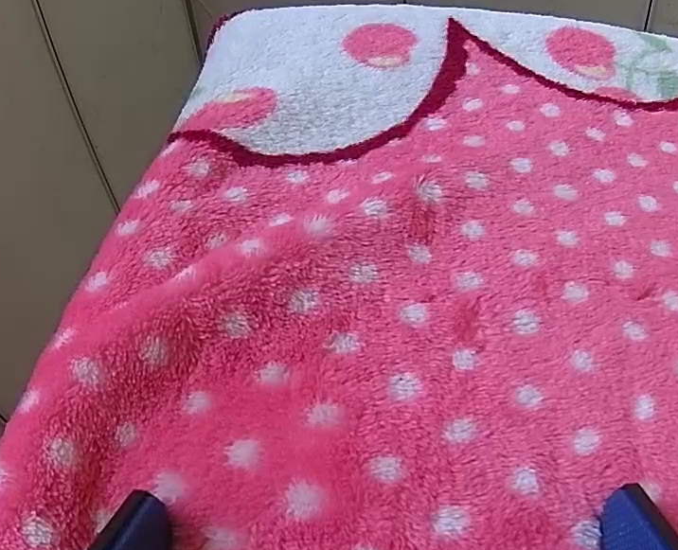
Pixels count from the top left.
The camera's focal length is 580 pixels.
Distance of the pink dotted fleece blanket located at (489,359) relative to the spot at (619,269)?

4.9 centimetres.

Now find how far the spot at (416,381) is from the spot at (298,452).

3.1 centimetres.

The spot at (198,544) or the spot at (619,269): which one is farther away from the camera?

The spot at (619,269).

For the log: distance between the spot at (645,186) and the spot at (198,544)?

16.3 centimetres.

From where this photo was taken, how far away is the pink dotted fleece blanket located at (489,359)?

13.1 centimetres.

